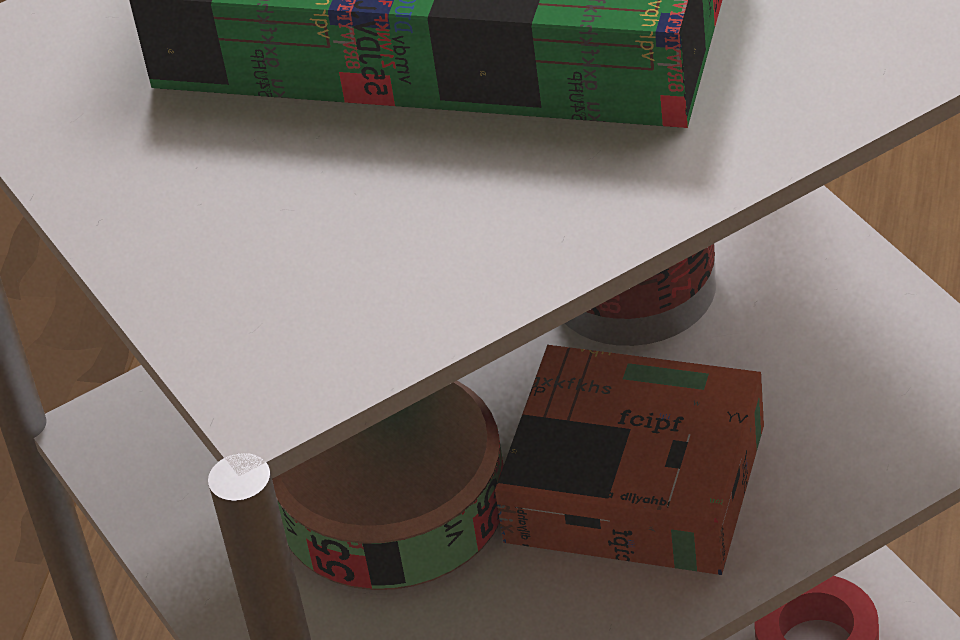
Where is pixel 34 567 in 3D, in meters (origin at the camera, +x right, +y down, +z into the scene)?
(-0.350, 0.195, 2.191)

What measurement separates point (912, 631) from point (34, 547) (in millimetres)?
1140

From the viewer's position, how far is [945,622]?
120.5 centimetres

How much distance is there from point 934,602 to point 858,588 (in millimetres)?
39

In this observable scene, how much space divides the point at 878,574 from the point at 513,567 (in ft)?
0.91

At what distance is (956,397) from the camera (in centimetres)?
104.1

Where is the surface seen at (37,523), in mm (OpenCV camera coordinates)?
(-177, 81, 1114)

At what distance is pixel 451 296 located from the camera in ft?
2.74

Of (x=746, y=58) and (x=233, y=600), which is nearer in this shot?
(x=746, y=58)

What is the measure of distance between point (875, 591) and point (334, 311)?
1.502 ft

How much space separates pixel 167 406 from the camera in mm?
1082

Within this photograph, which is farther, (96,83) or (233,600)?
(233,600)

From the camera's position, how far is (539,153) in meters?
0.88

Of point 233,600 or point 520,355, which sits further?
point 520,355

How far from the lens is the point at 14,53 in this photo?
3.088 feet

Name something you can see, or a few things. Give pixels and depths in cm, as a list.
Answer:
- box [632,459]: 99.5 cm

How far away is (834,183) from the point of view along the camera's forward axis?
1.42 meters

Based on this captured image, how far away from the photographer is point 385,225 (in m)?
0.86
